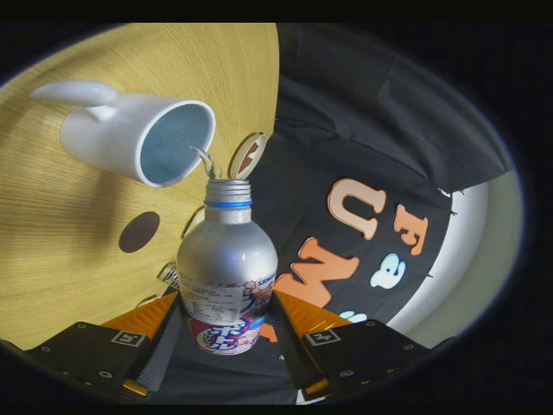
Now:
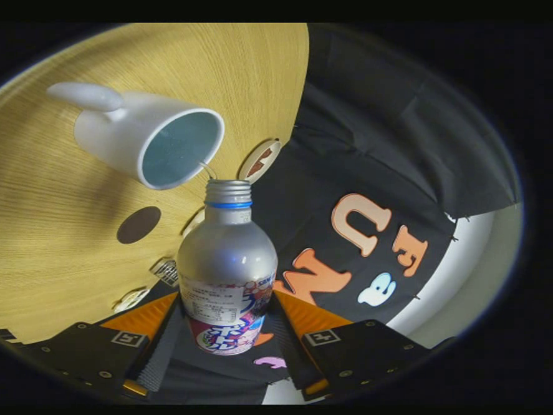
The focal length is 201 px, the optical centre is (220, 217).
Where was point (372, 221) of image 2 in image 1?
[368, 203]
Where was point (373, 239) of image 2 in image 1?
[373, 221]
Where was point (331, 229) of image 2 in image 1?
[330, 216]
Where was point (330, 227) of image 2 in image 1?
[329, 214]
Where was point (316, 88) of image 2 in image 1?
[290, 80]
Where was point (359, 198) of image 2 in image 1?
[351, 183]
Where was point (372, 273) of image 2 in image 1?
[379, 255]
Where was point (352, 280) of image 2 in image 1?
[361, 265]
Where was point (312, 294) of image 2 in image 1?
[323, 283]
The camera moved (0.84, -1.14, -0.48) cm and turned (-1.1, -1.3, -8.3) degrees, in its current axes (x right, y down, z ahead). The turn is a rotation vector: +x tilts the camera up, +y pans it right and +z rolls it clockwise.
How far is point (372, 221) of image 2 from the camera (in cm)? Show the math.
Same point in image 1: (368, 203)
Lens distortion: too large to triangulate
Depth by eye ~ 64.9 cm
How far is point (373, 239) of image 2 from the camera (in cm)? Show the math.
Same point in image 1: (373, 221)
Lens distortion: too large to triangulate
Depth by eye ~ 64.1 cm
